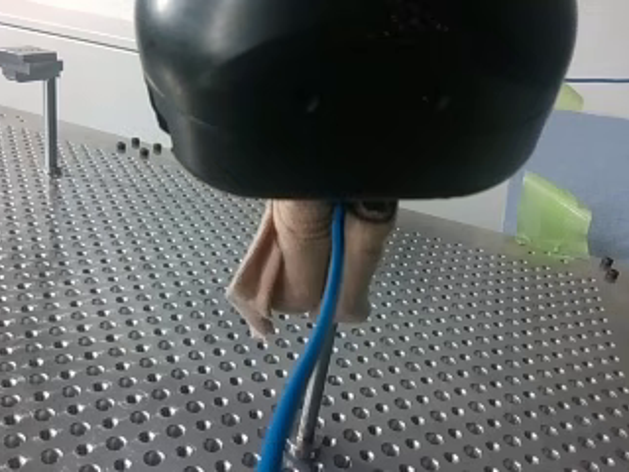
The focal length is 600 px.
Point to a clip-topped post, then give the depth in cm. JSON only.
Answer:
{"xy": [28, 65], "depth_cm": 48.7}

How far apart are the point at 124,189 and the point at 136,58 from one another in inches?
26.18

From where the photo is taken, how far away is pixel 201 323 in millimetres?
378

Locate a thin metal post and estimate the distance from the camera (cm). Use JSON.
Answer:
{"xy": [311, 417], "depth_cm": 27.8}

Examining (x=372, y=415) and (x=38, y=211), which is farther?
(x=38, y=211)

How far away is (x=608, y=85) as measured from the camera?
1.060m

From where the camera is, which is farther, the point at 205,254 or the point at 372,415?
the point at 205,254

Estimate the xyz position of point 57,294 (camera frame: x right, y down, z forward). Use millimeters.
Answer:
(-166, 37, 379)

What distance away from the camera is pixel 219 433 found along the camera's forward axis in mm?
291

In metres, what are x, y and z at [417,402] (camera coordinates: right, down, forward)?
(0.059, 0.095, 0.343)

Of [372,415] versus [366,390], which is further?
[366,390]

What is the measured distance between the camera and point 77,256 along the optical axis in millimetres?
428

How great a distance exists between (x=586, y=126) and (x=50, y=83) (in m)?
0.774

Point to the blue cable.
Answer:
(313,345)

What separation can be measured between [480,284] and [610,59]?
0.738m

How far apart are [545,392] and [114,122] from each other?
104.8cm

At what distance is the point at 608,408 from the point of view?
14.74 inches

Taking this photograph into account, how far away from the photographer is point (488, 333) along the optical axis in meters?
0.428

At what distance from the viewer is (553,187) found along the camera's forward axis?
25.63 inches

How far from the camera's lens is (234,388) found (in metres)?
0.325
